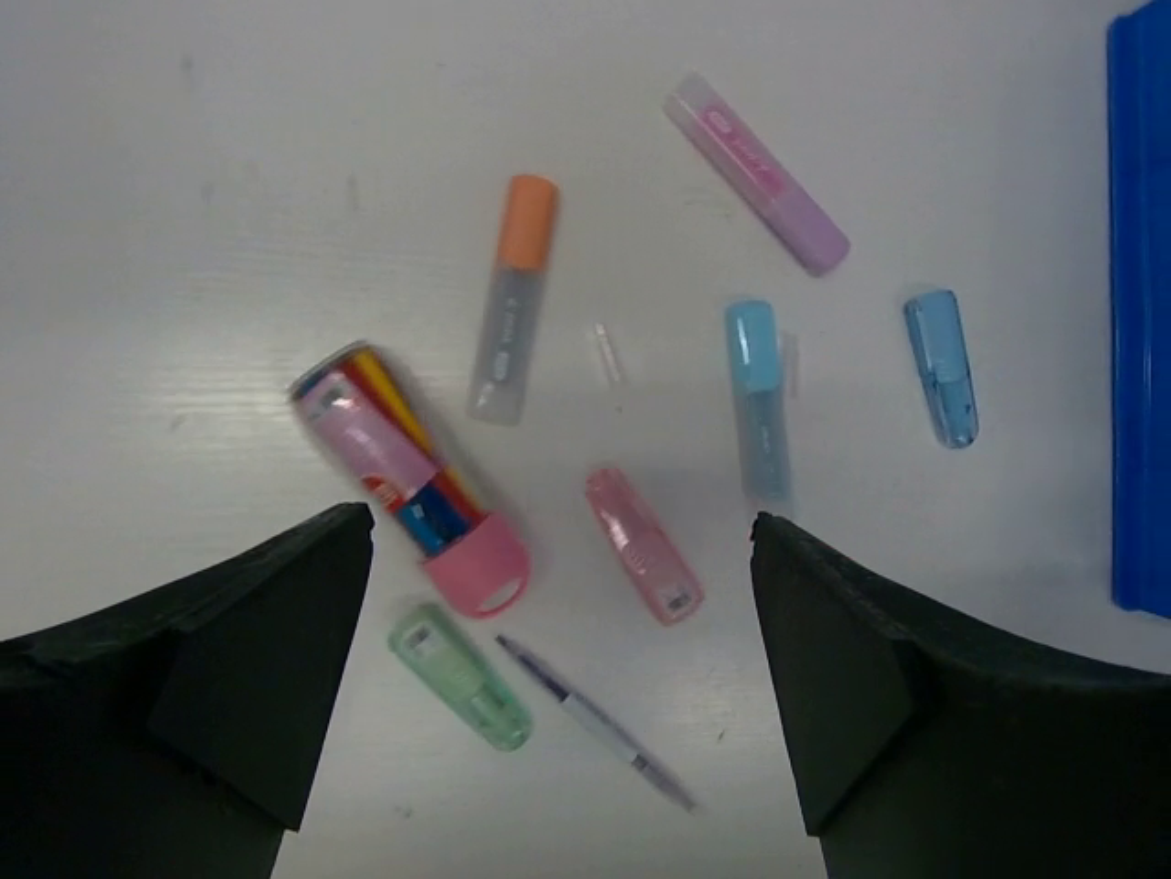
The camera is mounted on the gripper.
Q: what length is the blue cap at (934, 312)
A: It's 8 centimetres long.
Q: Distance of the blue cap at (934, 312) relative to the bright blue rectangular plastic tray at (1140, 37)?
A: 19 centimetres
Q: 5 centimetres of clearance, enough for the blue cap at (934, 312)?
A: Yes
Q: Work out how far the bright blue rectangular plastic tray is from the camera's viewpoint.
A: The bright blue rectangular plastic tray sits about 38 centimetres away.
